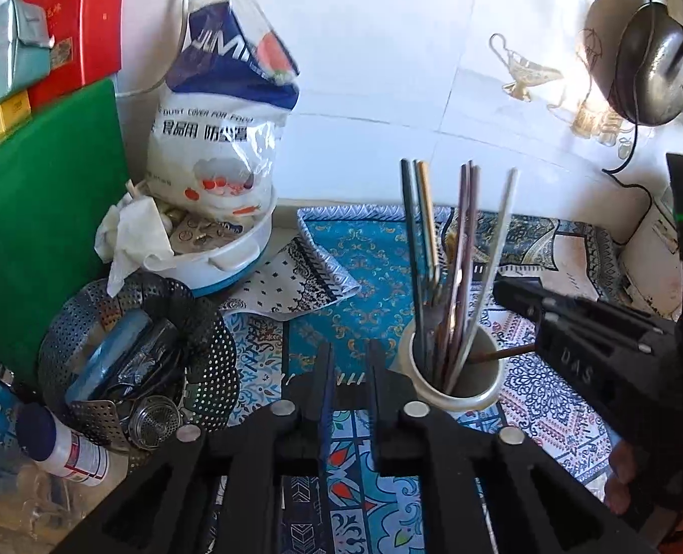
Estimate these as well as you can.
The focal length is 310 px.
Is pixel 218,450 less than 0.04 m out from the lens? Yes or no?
No.
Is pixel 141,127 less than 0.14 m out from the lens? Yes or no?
No.
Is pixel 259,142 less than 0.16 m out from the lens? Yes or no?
No.
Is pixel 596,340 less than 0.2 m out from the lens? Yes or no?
Yes.
